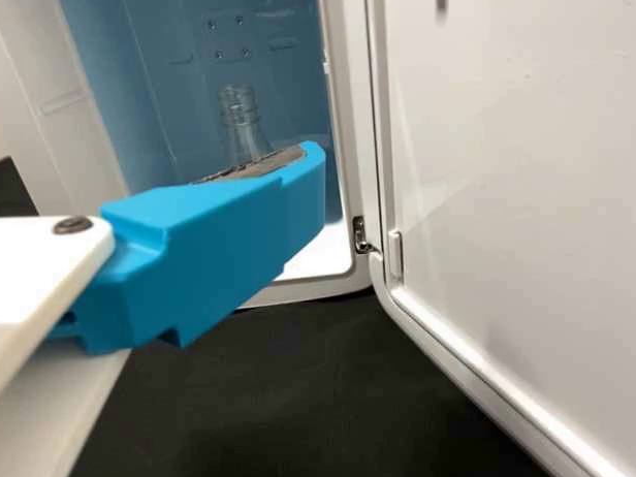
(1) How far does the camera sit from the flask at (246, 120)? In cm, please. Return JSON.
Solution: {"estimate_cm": 52.6}
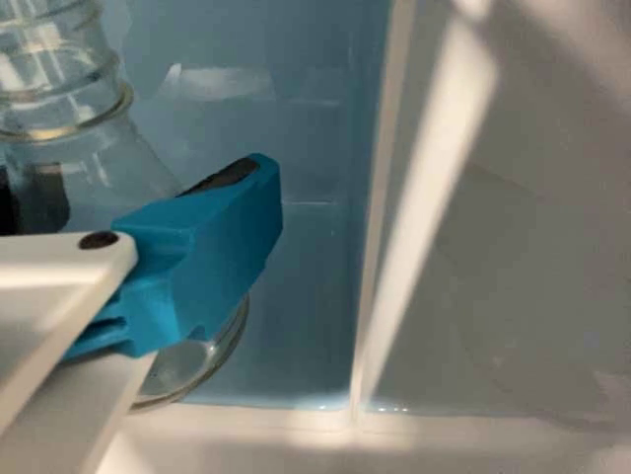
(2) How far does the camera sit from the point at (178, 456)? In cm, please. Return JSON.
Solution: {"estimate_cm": 15.8}
